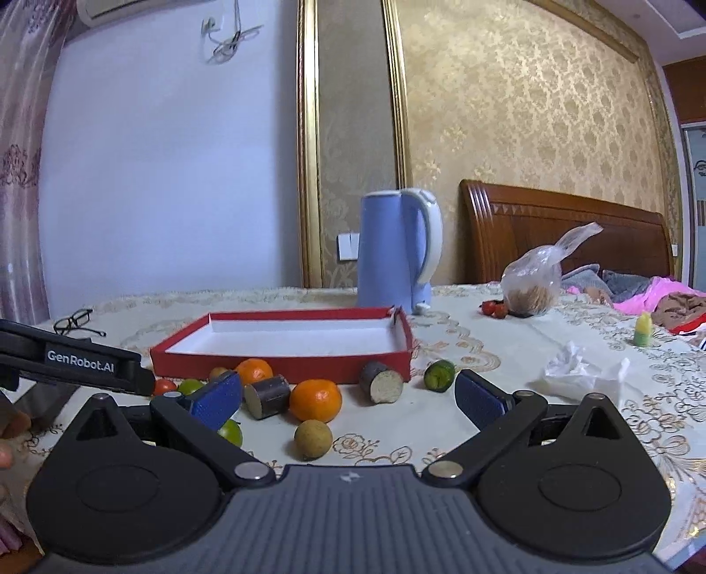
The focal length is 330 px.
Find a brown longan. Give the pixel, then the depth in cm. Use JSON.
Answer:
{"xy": [312, 439], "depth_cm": 22.1}

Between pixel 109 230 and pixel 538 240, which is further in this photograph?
pixel 538 240

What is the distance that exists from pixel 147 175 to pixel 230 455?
135.0cm

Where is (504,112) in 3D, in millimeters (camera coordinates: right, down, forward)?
(706, -826, 1216)

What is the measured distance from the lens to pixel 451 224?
4.091ft

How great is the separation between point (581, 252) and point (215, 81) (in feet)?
5.798

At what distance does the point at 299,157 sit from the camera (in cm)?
106.1

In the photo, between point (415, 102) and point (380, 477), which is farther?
point (415, 102)

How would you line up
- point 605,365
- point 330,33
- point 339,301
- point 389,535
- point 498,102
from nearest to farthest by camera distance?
1. point 389,535
2. point 605,365
3. point 339,301
4. point 330,33
5. point 498,102

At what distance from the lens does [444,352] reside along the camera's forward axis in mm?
416

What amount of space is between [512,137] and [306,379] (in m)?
1.437

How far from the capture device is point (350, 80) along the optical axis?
1.059 metres

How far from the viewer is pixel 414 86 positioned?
1.135 meters

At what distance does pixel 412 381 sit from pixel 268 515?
31.5 cm

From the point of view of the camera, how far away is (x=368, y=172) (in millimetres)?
1123

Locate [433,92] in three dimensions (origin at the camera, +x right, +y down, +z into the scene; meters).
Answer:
(0.349, -0.831, 1.152)

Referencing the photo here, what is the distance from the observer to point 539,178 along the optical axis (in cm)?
129.4

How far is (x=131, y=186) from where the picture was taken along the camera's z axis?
1.051 m
